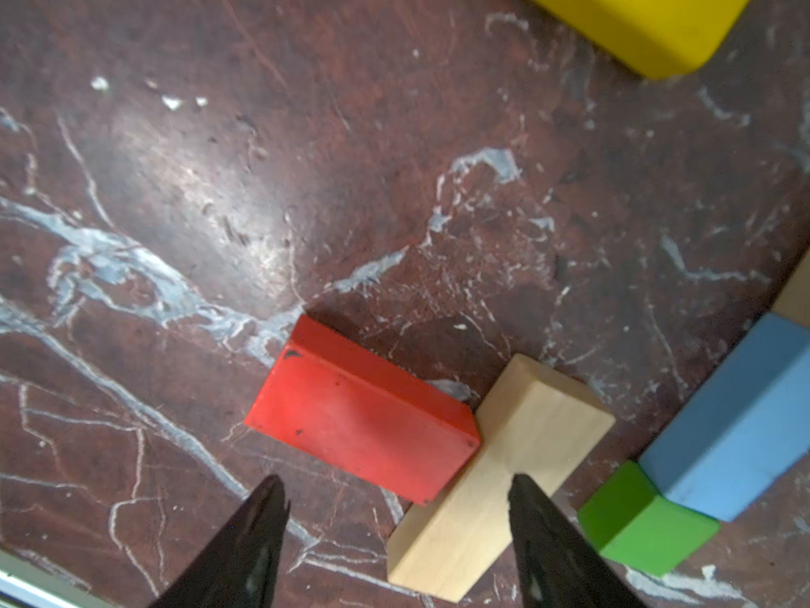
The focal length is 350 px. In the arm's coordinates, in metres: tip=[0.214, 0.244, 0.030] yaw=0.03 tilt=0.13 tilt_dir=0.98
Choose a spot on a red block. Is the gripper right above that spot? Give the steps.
Red block: at (343, 406)
Going straight down, the gripper lands at: (396, 470)
Gap right in the image ≈ -0.014 m
Gap up in the image ≈ 0.021 m
Image right, in the arm's axes = (cos(yaw), sin(yaw)) = (cos(0.03), sin(0.03)) = (1.000, 0.030)
Image up, in the arm's axes = (-sin(yaw), cos(yaw)) = (-0.030, 1.000)
Move = gap right × image right + gap up × image up = -0.014 × (1.000, 0.030) + 0.021 × (-0.030, 1.000) = (-0.015, 0.021) m
Target = tip + move = (0.214, 0.244) + (-0.015, 0.021) = (0.199, 0.265) m
Distance to move = √((-0.015)² + 0.021²) = 0.026 m
Lined up (within 0.02 m)? 0.026 ≥ 0.02, so no
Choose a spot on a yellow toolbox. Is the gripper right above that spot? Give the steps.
Yellow toolbox: at (665, 32)
Going straight down, the gripper lands at: (396, 470)
Gap right in the image ≈ 0.048 m
Gap up in the image ≈ 0.101 m
Image right, in the arm's axes = (cos(yaw), sin(yaw)) = (cos(0.03), sin(0.03)) = (1.000, 0.030)
Image up, in the arm's axes = (-sin(yaw), cos(yaw)) = (-0.030, 1.000)
Move = gap right × image right + gap up × image up = 0.048 × (1.000, 0.030) + 0.101 × (-0.030, 1.000) = (0.045, 0.102) m
Target = tip + move = (0.214, 0.244) + (0.045, 0.102) = (0.259, 0.346) m
Distance to move = √(0.045² + 0.102²) = 0.111 m
Lined up (within 0.02 m)? 0.111 ≥ 0.02, so no
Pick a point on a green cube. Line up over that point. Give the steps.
Green cube: at (644, 532)
Going straight down, the gripper lands at: (396, 470)
Gap right in the image ≈ 0.083 m
Gap up in the image ≈ -0.029 m
Image right, in the arm's axes = (cos(yaw), sin(yaw)) = (cos(0.03), sin(0.03)) = (1.000, 0.030)
Image up, in the arm's axes = (-sin(yaw), cos(yaw)) = (-0.030, 1.000)
Move = gap right × image right + gap up × image up = 0.083 × (1.000, 0.030) + (-0.029) × (-0.030, 1.000) = (0.084, -0.027) m
Target = tip + move = (0.214, 0.244) + (0.084, -0.027) = (0.298, 0.217) m
Distance to move = √(0.084² + (-0.027)²) = 0.088 m
Lined up to begin with (within 0.02 m)? 0.088 ≥ 0.02, so no
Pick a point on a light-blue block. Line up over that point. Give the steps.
Light-blue block: at (788, 384)
Going straight down, the gripper lands at: (396, 470)
Gap right in the image ≈ 0.107 m
Gap up in the image ≈ 0.027 m
Image right, in the arm's axes = (cos(yaw), sin(yaw)) = (cos(0.03), sin(0.03)) = (1.000, 0.030)
Image up, in the arm's axes = (-sin(yaw), cos(yaw)) = (-0.030, 1.000)
Move = gap right × image right + gap up × image up = 0.107 × (1.000, 0.030) + 0.027 × (-0.030, 1.000) = (0.106, 0.030) m
Target = tip + move = (0.214, 0.244) + (0.106, 0.030) = (0.320, 0.274) m
Distance to move = √(0.106² + 0.030²) = 0.110 m
Lined up to begin with (within 0.02 m)? 0.110 ≥ 0.02, so no
